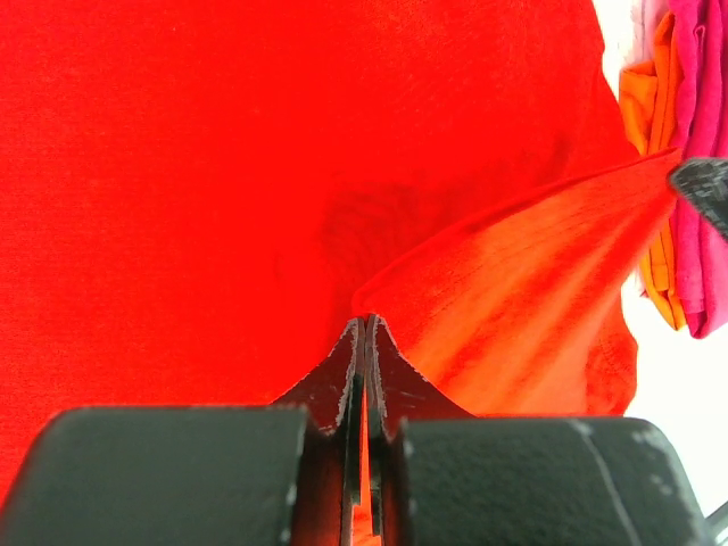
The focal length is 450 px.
[request] depth of the surface at [297, 509]
[reply] 34 millimeters
[request] Where along the depth axis is the surface at [412, 340], counting from the camera?
[reply] 172 millimeters
[request] Less than 260 millimeters from the camera: is that where the surface at [142, 104] is?
[reply] yep
[request] camera to the surface at [352, 231] distance pls
[reply] 211 millimeters
[request] Tell me the distance from the camera to the surface at [76, 107].
[reply] 154 millimeters
[request] Camera-to-surface at [497, 403] range?
[reply] 206 millimeters
[request] What is the distance between the camera and the surface at [568, 43]?
[reply] 249 millimeters
